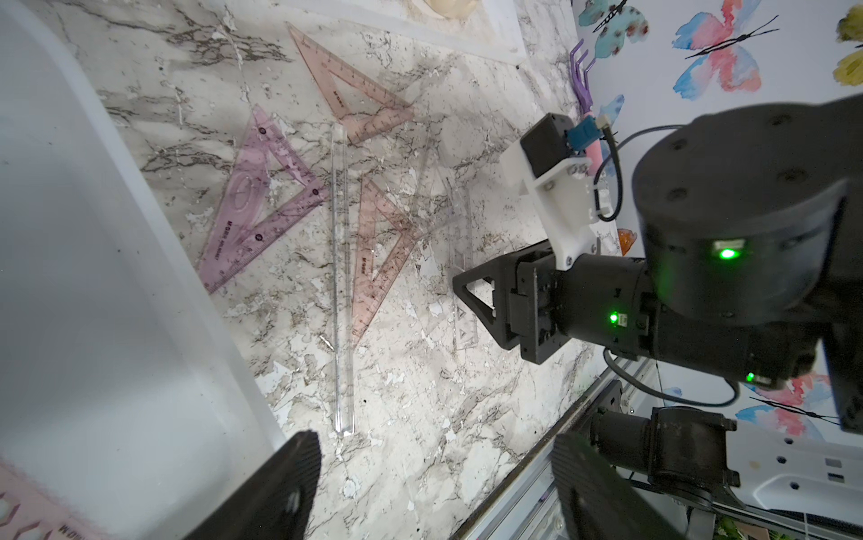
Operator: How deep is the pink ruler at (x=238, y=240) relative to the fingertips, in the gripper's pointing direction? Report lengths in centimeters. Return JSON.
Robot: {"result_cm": 11.5}
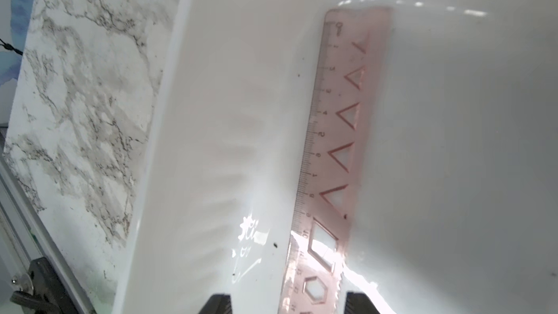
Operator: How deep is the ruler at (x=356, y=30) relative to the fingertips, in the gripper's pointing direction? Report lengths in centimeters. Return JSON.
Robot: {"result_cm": 6.9}
